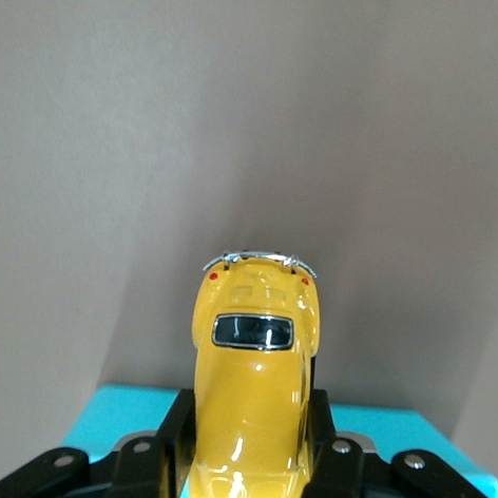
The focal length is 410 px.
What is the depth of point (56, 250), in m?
0.297
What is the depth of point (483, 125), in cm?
34.0
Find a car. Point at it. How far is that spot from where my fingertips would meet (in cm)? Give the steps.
Where the fingertips would meet: at (251, 412), depth ≈ 16.4 cm
Car: at (256, 306), depth ≈ 13.6 cm
Forward = object depth − fingertip depth = 13.6 − 16.4 = -2.8 cm
Right of the fingertips ≈ 0.3 cm
Down from the fingertips ≈ -4.6 cm
Total distance = √(forward² + right² + down²) = √((-2.8)² + 0.3² + (-4.6)²) = 5.4 cm
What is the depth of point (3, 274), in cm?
29.4
